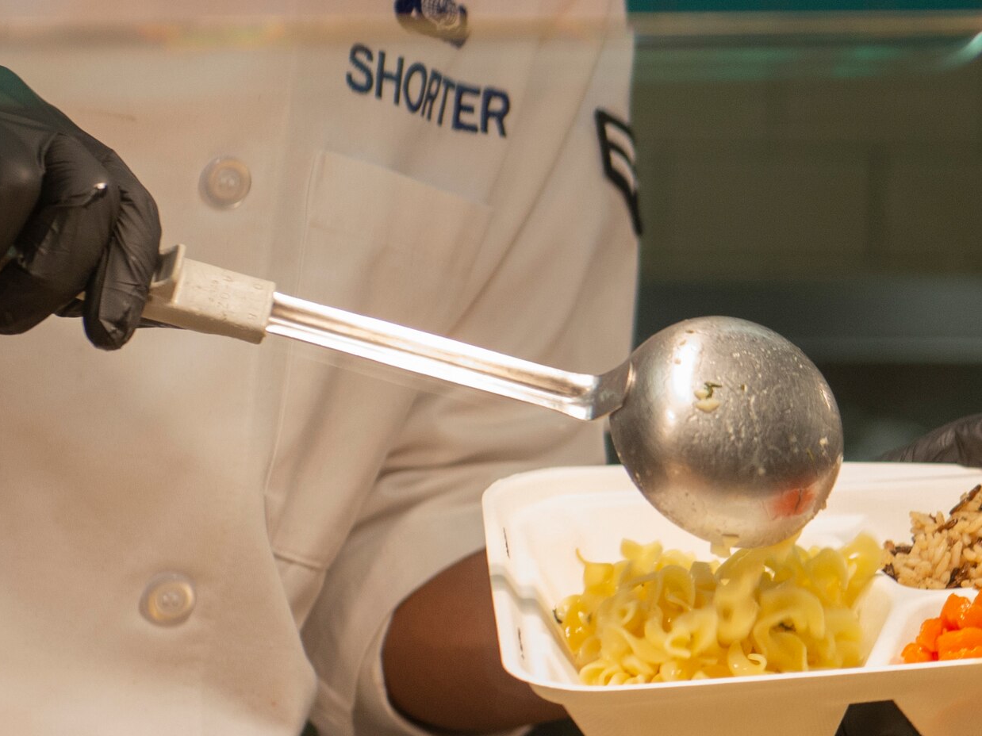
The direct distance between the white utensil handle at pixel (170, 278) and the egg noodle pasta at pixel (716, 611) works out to 222 mm.
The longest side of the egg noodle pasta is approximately 107 mm.
